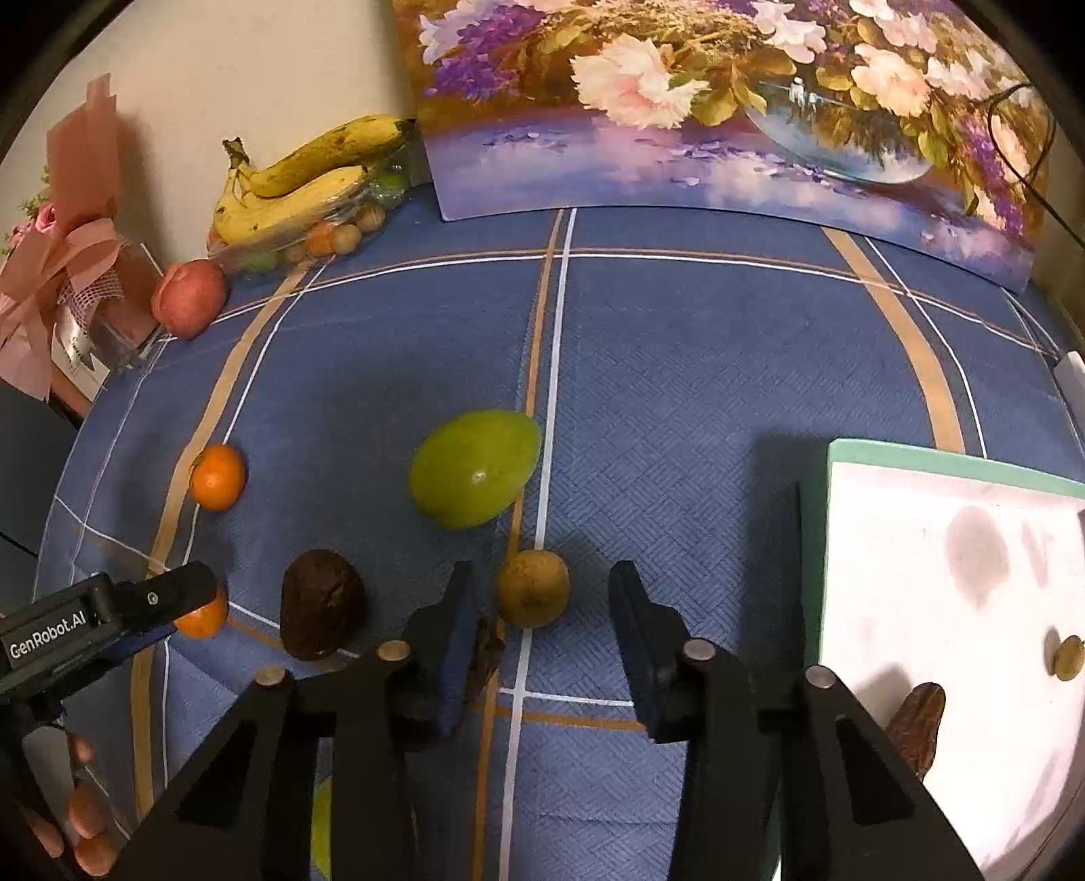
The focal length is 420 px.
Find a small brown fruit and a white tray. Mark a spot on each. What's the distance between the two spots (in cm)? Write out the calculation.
Small brown fruit: at (533, 587), depth ≈ 12.4 cm
White tray: at (882, 543), depth ≈ 12.1 cm
Offset across the image ≈ 13.7 cm
Depth offset = 12.4 − 12.1 = 0.3 cm
Distance = √(offset across the image² + depth offset²) = √(13.7² + 0.3²) = 13.7 cm
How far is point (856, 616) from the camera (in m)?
0.112
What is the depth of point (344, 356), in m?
0.212
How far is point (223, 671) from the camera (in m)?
0.136
